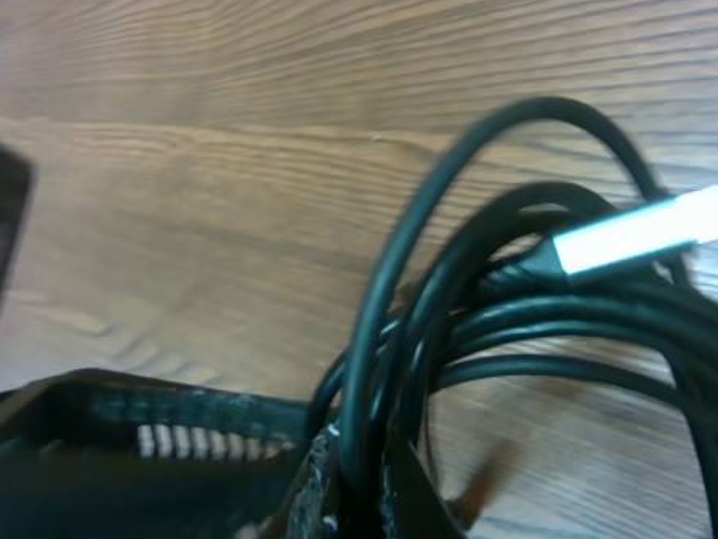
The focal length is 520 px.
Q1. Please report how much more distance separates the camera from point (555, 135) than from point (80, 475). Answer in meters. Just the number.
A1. 0.151

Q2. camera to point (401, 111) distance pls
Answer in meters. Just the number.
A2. 0.290

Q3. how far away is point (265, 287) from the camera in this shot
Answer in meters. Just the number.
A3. 0.326

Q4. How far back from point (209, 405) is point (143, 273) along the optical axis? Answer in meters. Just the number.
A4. 0.252

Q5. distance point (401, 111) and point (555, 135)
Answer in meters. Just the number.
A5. 0.089

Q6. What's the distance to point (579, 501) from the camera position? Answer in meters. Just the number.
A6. 0.211

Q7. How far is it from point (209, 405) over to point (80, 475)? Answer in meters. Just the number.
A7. 0.058

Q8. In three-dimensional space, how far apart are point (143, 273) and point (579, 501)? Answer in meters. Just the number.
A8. 0.329

